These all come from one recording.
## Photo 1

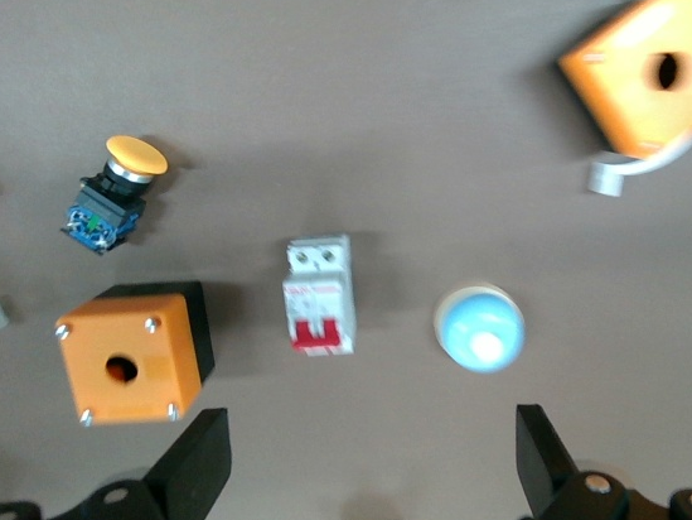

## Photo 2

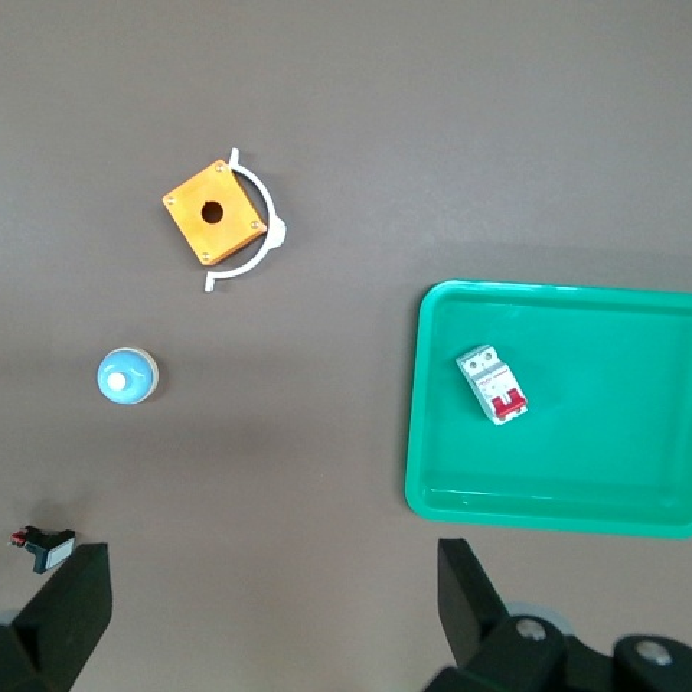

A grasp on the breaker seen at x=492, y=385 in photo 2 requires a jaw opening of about 4.3 centimetres.
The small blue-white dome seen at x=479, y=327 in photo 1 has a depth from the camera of 34.2 centimetres.
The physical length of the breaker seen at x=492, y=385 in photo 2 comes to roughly 7.8 centimetres.
